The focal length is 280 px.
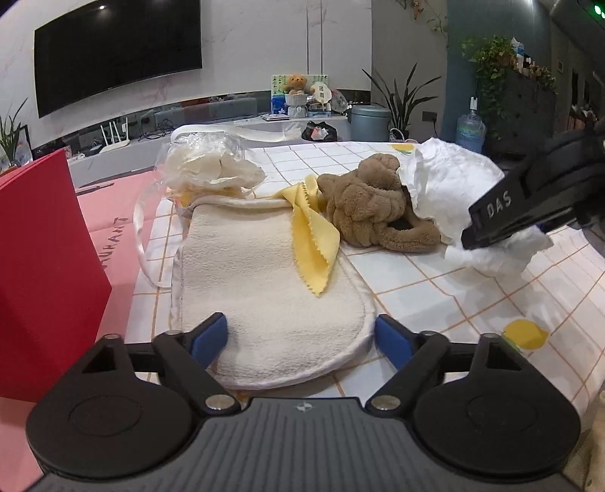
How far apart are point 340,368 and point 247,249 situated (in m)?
0.103

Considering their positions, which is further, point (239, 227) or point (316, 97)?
point (316, 97)

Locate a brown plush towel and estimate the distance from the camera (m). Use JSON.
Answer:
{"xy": [371, 212], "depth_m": 0.217}

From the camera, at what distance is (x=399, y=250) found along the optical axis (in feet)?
0.753

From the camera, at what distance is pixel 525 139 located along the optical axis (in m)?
2.173

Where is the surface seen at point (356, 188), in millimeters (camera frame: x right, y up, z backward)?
(41, 52, -225)

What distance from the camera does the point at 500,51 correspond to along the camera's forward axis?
1.615 m

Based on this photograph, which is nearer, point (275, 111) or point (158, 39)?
point (158, 39)

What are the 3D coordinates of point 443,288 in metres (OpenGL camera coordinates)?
(0.103, -0.027, -0.193)

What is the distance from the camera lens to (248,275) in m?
0.181

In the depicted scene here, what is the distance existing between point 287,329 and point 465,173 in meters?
0.168

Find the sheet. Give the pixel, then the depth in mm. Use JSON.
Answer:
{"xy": [453, 189], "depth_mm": 185}

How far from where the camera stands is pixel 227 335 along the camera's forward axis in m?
0.131

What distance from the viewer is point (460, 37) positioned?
1.680m

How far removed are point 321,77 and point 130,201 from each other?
1.757 meters

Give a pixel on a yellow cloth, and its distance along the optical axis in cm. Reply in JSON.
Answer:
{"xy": [313, 246], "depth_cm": 18.6}

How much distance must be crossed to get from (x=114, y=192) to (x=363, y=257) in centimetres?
39.3

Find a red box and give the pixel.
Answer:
(42, 265)

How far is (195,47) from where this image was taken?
1.251 meters

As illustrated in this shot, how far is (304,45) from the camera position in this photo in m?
1.515

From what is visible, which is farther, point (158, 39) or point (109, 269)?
point (158, 39)
